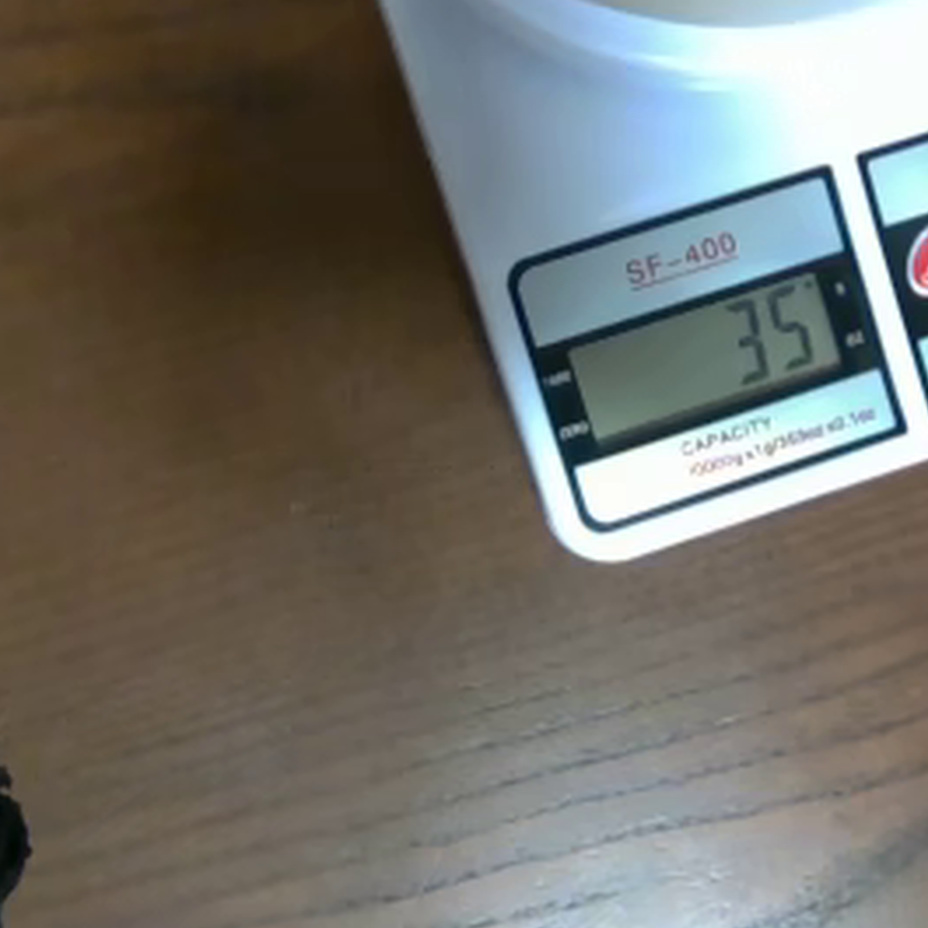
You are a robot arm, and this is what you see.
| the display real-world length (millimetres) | 51 |
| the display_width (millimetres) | 20 |
